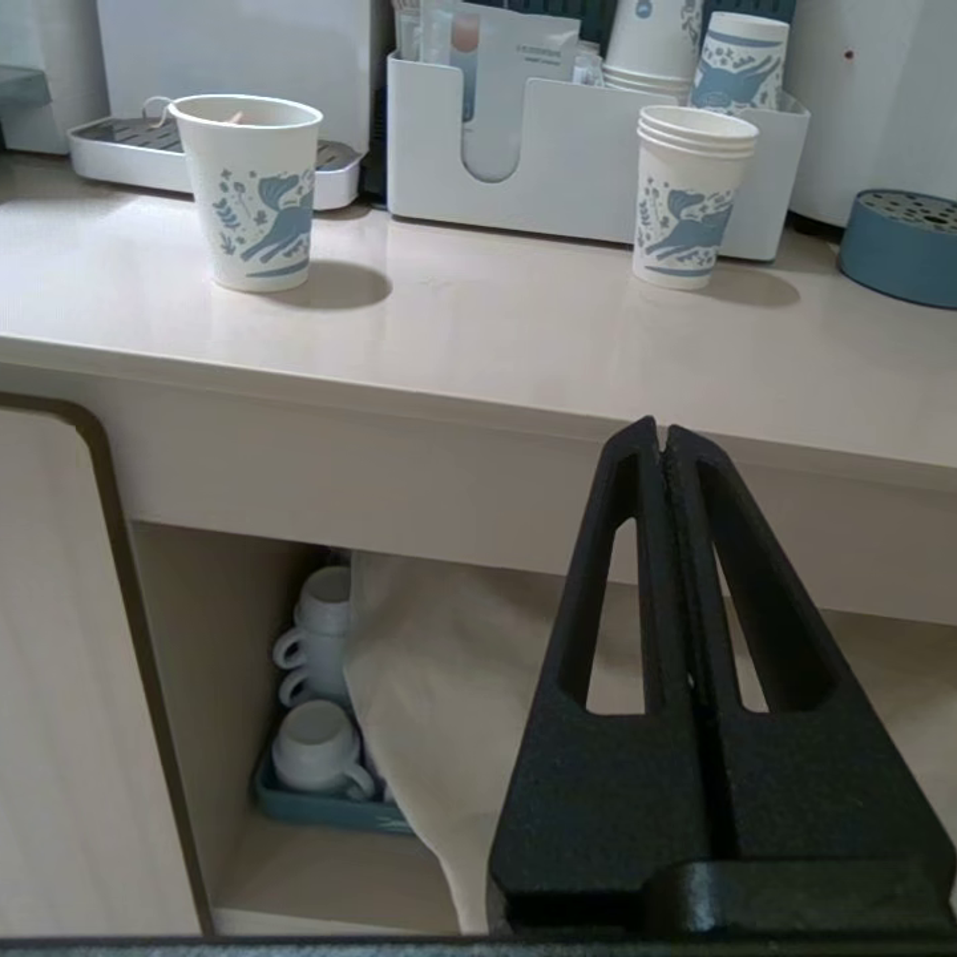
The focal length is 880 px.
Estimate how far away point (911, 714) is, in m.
0.687
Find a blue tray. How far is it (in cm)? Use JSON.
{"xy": [299, 808], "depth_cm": 74.4}
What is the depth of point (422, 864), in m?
0.737
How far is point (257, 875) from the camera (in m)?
0.714
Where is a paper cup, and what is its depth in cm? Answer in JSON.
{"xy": [742, 61], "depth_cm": 57.0}
